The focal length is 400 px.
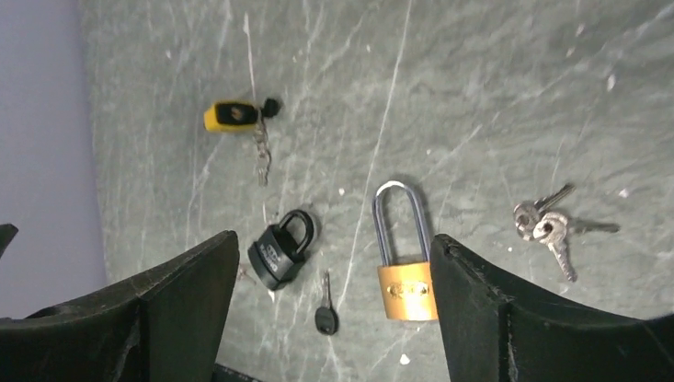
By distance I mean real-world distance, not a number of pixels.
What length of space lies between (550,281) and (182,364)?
0.815 feet

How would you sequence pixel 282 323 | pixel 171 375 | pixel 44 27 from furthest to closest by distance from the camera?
pixel 44 27 → pixel 282 323 → pixel 171 375

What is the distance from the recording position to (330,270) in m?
0.398

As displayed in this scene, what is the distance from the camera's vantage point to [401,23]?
32.5 centimetres

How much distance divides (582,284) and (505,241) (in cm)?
5.5

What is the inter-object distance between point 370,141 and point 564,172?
159 millimetres

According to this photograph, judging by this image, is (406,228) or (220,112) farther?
(220,112)

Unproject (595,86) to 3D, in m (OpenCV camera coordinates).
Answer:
(0.161, -0.065, 0.240)

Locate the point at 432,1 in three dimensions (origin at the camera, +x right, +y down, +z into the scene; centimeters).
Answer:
(7.5, -14.7, 30.6)

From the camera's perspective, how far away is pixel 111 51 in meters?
0.696

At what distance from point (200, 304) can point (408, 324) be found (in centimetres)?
26.6

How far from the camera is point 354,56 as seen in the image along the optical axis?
14.15 inches

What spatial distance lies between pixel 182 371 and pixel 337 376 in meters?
0.339

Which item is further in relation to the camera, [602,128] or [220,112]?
[220,112]

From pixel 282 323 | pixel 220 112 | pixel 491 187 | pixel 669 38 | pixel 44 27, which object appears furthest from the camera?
pixel 44 27

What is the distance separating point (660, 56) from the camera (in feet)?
0.717

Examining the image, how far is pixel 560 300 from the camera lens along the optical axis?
0.256ft

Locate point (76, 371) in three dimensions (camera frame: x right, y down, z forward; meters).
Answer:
(-0.040, 0.027, 0.062)

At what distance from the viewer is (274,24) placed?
42.4cm

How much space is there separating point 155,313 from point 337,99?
313 mm

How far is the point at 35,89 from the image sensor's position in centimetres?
74.2

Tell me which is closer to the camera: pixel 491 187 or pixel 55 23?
pixel 491 187

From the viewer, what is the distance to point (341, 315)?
39.3cm
